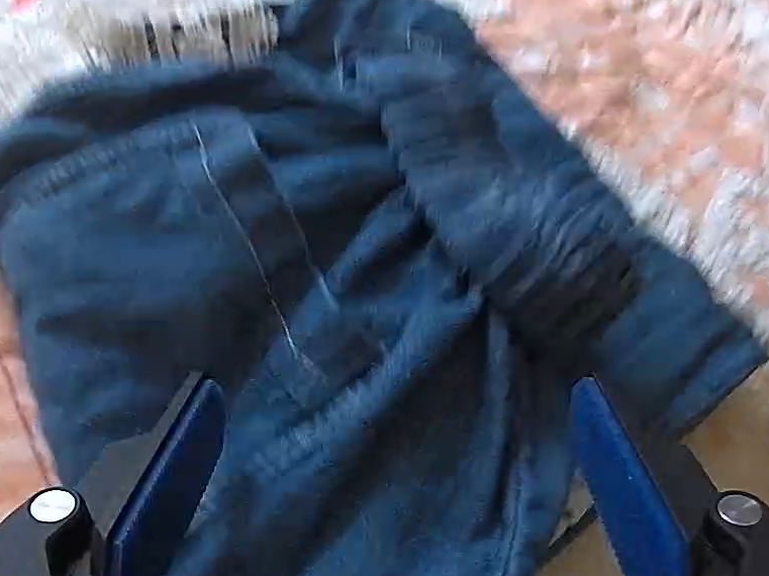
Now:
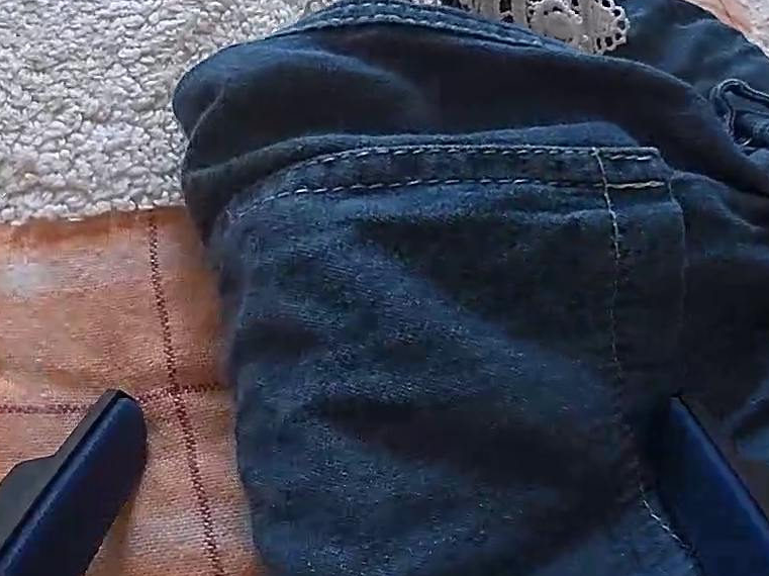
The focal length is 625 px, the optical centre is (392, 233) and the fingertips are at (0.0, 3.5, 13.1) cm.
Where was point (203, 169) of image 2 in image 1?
out of view
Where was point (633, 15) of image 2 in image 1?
[292, 14]
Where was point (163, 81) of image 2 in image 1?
out of view
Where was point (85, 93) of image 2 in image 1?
out of view
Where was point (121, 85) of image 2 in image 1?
out of view
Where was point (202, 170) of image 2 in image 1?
out of view
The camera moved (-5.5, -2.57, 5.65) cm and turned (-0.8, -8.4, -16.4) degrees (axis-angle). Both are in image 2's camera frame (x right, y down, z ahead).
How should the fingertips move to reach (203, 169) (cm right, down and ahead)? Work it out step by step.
Same point in image 1: out of view, so can't triangulate
Depth by eye ≈ 11.2 cm
Right of the camera = (x - centre x) × depth / focal length = (203 - 392) × 11.2 / 625 = -3.4 cm
Down from the camera = (y - centre y) × depth / focal length = (169 - 233) × 11.2 / 625 = -1.1 cm
Offset = (right, down, depth) - fingertips = (-3.4, -1.1, 11.2) - (0.0, 3.5, 13.1) = (-3.4, -4.6, -1.9) cm
Between the fingers? no
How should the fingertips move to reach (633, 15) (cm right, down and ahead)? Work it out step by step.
Same point in image 1: (292, 14)
Lens distortion: too large to triangulate
Depth by eye ≈ 16.9 cm
Right of the camera ≈ 7.2 cm
Down from the camera ≈ -6.5 cm
Offset = (right, down, depth) - fingertips = (7.2, -6.5, 16.9) - (0.0, 3.5, 13.1) = (7.2, -10.0, 3.8) cm
Between the fingers? no
